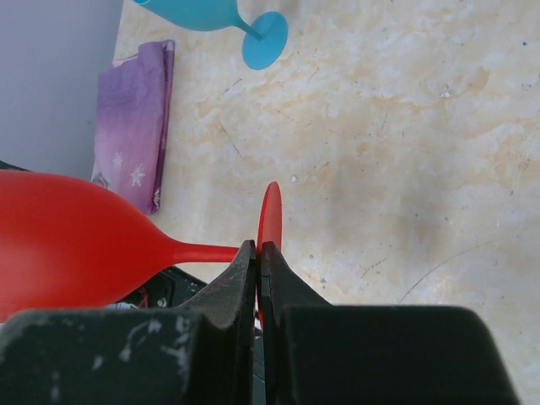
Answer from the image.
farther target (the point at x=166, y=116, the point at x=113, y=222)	point at x=166, y=116
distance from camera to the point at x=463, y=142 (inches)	10.9
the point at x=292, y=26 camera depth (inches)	15.7
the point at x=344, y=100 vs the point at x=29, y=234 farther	point at x=344, y=100
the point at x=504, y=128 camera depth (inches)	10.3
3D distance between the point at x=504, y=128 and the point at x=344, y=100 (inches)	5.8
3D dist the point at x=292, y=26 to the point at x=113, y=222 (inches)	13.6
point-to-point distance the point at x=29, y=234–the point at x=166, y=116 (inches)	16.7
